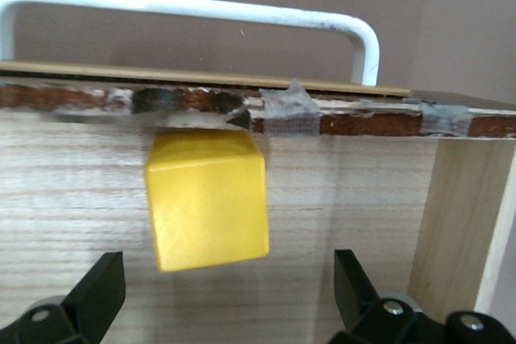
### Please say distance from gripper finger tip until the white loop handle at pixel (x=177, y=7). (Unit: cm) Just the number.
11.1

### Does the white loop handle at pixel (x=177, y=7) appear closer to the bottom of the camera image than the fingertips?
No

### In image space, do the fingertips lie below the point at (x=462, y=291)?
No

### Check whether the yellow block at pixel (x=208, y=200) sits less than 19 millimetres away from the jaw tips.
No

